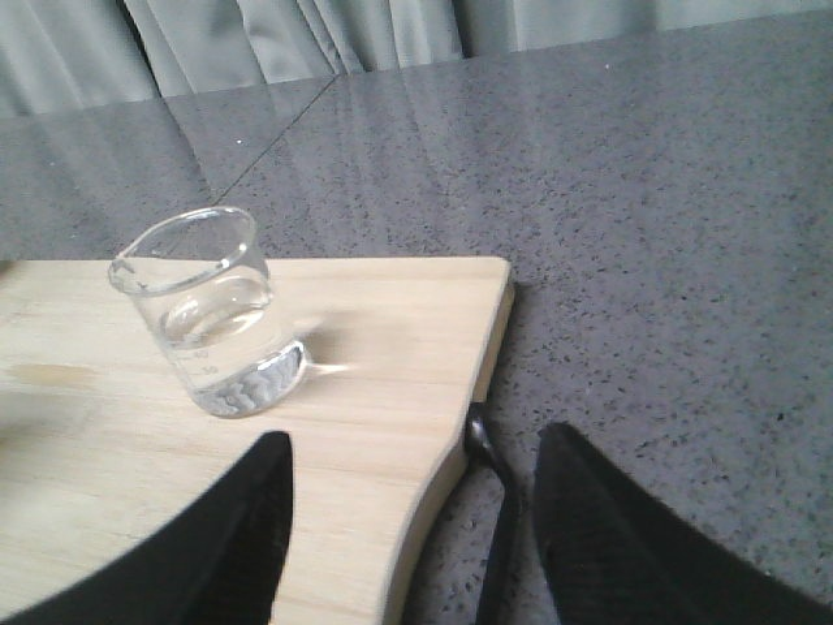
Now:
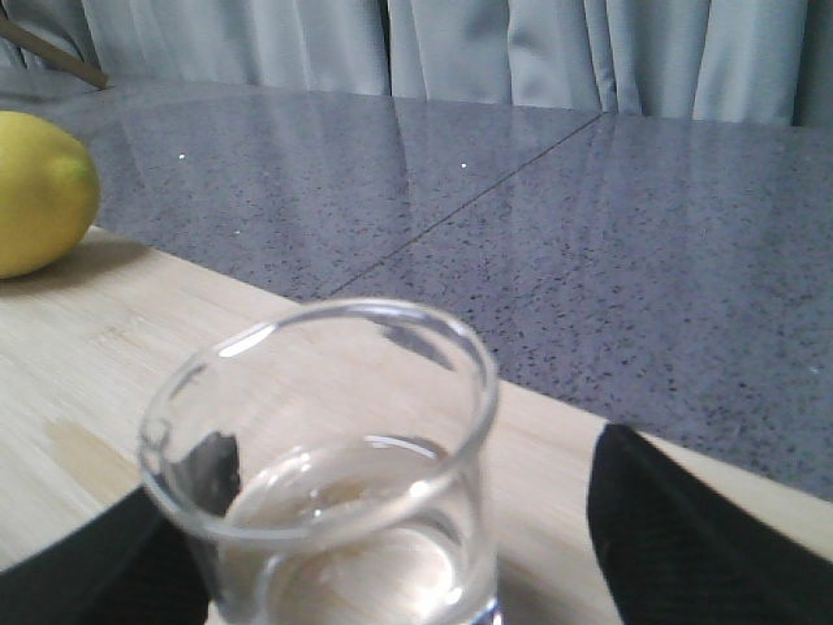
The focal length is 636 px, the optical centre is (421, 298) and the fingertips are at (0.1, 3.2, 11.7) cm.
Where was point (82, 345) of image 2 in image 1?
[2, 329]
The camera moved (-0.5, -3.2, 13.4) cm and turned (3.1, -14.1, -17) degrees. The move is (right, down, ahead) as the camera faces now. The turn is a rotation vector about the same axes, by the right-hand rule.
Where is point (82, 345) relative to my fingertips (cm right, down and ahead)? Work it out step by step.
Same point in image 1: (2, 329)
Lens distortion: small
Corrected for the turn = (2, 329) rotated by (-3.1, 14.1, 17) degrees = (200, 269)
Shift in x = 200 − 82 = 118 px
Pixels from centre = 200 − 421 = -221 px
Depth = (focal length × move right − pixels from centre × move ahead) ÷ shift = (636 × (-0.5) − (-221) × 13.4) ÷ 118 = (-318 − (-2961.4)) ÷ 118 = 2643.4 ÷ 118 = 22.4 cm
Right of the camera ≈ -11.8 cm
Down from the camera ≈ 1.6 cm
Offset = (right, down, depth) − fingertips = (-11.8, 1.6, 22.4) − (0.1, 3.2, 11.7) = (-11.9, -1.6, 10.7) cm
Between the fingers? no
